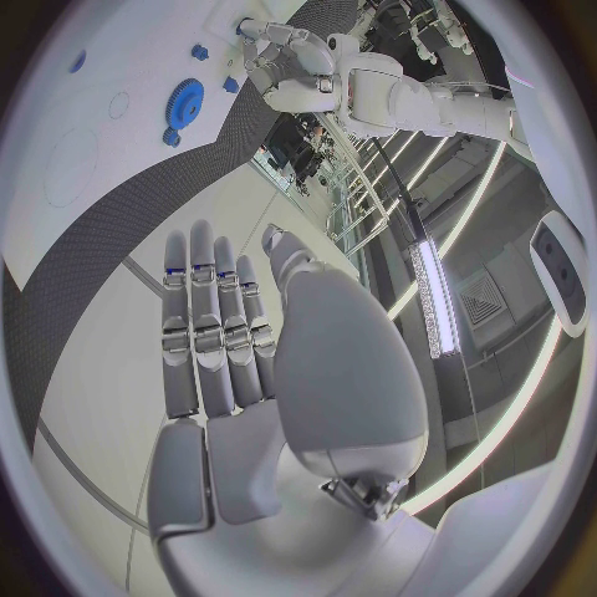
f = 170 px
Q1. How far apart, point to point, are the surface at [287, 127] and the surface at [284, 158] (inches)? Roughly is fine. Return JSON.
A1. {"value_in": 13}

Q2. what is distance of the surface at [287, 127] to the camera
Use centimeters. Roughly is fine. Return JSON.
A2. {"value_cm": 152}

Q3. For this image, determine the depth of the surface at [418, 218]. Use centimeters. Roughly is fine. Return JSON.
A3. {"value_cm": 57}

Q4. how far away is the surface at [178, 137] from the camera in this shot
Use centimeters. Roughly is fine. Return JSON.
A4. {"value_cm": 16}

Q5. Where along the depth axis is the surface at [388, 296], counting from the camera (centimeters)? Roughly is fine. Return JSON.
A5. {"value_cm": 266}

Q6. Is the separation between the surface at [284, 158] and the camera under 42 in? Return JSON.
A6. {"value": false}

